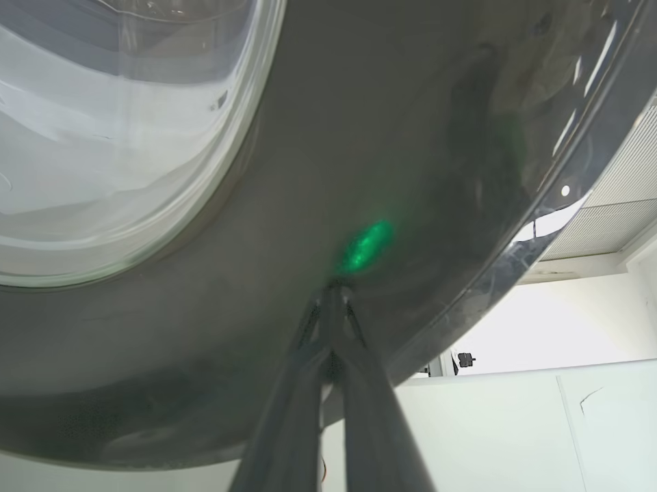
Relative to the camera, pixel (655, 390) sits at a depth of 1.021 metres.
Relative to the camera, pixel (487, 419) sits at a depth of 1.145 metres.
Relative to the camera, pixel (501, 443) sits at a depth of 1.103 metres.
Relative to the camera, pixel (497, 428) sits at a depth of 1.124 metres.
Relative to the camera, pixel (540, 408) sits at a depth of 1.108 metres.
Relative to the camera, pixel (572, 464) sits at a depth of 1.019 metres.
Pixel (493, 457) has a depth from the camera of 1.093 metres.
